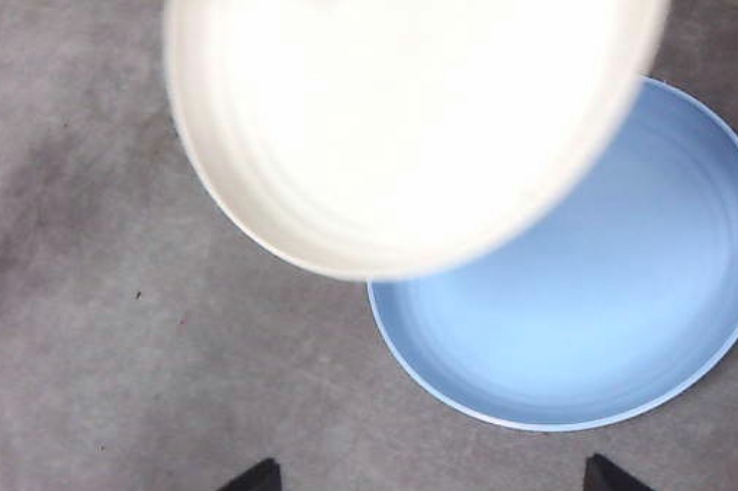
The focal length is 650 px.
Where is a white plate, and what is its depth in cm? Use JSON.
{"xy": [382, 124], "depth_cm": 28.1}
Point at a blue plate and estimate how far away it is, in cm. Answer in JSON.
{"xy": [576, 327], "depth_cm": 33.2}
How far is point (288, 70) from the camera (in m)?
0.293
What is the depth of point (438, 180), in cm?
27.2
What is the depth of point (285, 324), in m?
0.389
